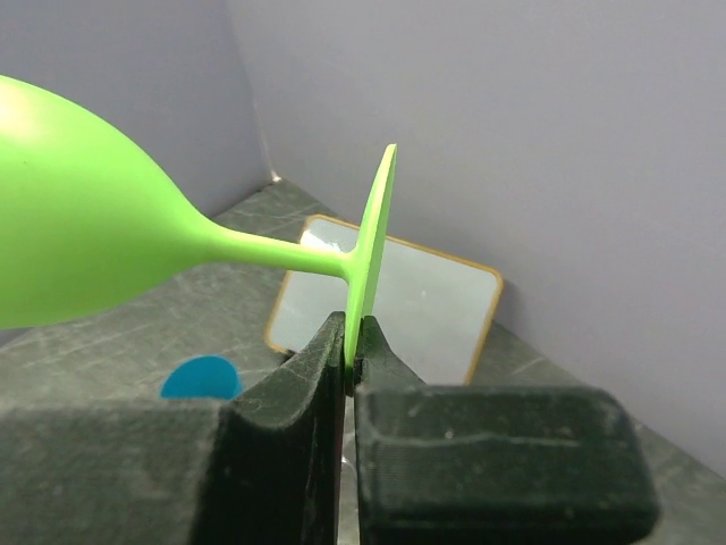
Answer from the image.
What's the depth of the surface at (587, 368) in this frame (centimeters)? Just the number.
=> 62.0
Less than 20 centimeters from the camera: is that where the surface at (107, 143) is? Yes or no?
=> yes
In three-dimensional space, how far apart are the surface at (365, 52) and the surface at (497, 76) (centimeters)? Just the number.
=> 19.7
Depth-wise, the surface at (497, 76) or the surface at (560, 25): which comes first?
=> surface at (560, 25)
